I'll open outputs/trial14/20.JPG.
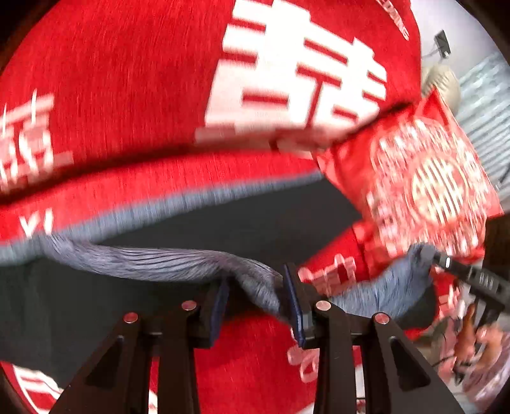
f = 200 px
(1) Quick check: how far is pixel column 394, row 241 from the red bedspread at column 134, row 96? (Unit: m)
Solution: 0.453 meters
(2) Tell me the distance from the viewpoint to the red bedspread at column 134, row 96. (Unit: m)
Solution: 0.157 meters
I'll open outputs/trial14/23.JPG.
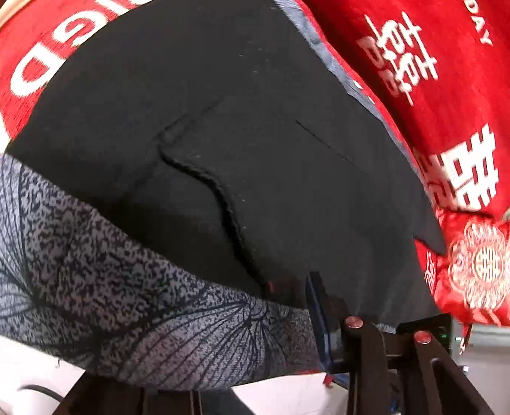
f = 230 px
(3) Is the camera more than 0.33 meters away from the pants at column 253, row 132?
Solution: No
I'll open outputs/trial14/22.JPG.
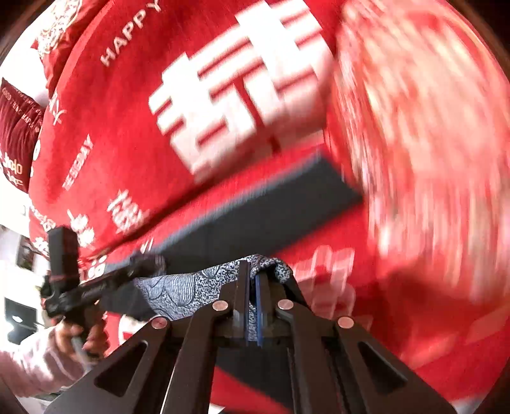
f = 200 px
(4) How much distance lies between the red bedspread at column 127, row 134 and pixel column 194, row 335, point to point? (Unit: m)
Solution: 0.448 meters
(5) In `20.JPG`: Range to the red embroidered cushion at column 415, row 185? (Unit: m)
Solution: 0.279 meters
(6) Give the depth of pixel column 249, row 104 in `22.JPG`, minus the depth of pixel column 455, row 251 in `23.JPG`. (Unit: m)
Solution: -0.206 meters
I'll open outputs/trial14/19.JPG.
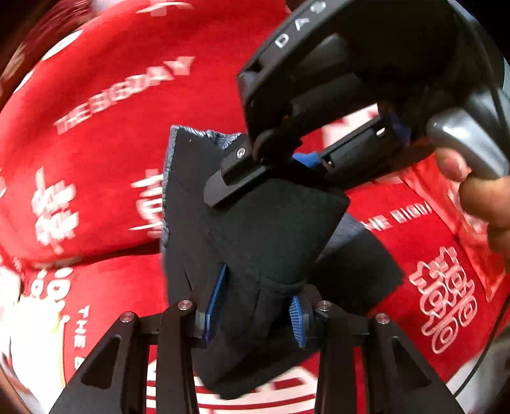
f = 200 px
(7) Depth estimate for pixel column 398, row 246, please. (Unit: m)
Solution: 0.296 meters
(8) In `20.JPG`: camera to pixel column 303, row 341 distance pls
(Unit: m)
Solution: 0.065 meters
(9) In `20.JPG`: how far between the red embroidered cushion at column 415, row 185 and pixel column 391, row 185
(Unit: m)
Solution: 0.051 meters
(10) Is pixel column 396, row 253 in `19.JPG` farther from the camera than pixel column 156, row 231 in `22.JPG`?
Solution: No
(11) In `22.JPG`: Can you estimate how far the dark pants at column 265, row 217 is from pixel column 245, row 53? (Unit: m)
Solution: 0.286 meters
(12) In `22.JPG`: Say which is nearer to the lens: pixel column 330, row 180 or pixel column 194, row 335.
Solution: Pixel column 194, row 335
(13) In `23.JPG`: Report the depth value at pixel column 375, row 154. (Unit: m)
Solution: 0.256 meters
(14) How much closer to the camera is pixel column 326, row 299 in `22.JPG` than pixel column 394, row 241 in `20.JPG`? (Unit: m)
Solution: 0.072 meters
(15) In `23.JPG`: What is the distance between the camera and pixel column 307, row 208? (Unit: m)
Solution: 0.163 meters
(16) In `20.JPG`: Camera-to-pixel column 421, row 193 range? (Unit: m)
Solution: 0.271 meters
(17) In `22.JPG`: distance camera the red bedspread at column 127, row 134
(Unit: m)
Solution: 0.349 meters
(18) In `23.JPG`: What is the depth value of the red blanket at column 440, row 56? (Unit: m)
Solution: 0.250 meters
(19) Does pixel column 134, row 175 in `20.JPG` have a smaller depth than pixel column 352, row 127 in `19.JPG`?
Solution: Yes
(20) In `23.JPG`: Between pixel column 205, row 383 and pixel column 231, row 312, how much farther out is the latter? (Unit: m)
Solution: 0.031 meters
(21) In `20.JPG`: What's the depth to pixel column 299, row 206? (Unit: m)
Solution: 0.307 meters
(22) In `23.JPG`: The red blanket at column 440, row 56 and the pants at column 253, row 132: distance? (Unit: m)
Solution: 0.423 meters
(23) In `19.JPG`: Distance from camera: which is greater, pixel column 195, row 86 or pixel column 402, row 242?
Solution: Pixel column 402, row 242
